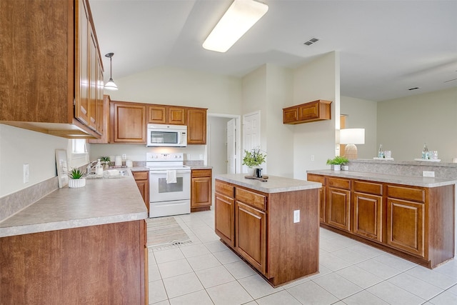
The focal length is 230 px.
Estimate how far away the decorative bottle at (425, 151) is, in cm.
314.5
